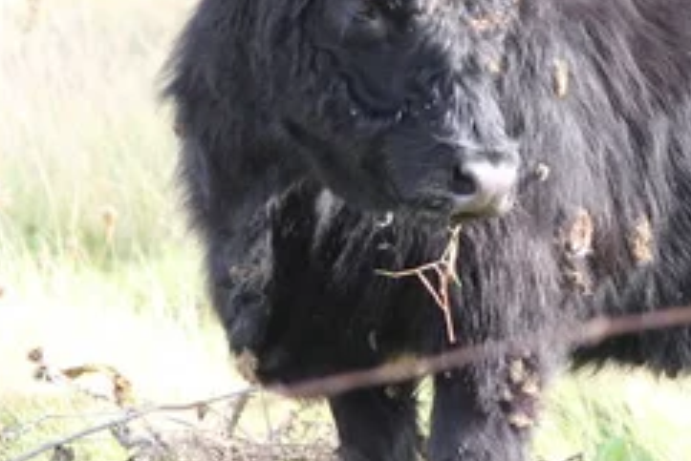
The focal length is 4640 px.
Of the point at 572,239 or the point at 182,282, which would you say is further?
the point at 182,282

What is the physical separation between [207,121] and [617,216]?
0.93 metres

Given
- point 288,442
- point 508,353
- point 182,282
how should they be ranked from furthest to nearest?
point 182,282
point 288,442
point 508,353

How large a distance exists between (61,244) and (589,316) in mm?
5610

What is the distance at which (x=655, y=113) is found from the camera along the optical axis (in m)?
10.4

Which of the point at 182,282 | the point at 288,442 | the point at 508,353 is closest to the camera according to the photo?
the point at 508,353

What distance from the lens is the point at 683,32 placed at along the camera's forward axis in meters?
10.5

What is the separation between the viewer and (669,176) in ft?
34.3

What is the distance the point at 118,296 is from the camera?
14918mm

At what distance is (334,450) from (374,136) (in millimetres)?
2716

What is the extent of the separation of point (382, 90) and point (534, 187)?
1.45 feet

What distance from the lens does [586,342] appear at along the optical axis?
33.6ft

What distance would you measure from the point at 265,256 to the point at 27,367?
3.46 metres

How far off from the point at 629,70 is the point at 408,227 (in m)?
0.86

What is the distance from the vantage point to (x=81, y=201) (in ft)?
52.8

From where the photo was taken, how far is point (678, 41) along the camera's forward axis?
10.5m

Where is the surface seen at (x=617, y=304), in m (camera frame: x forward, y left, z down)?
(10.34, -0.61, 0.17)

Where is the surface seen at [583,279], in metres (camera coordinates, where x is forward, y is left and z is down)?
(9.97, -0.51, 0.10)

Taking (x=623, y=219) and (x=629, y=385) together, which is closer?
(x=623, y=219)

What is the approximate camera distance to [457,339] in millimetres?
9734

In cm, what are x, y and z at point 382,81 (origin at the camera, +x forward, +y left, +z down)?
(958, -8, -31)

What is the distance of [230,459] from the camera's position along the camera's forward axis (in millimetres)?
12029

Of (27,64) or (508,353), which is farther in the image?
(27,64)
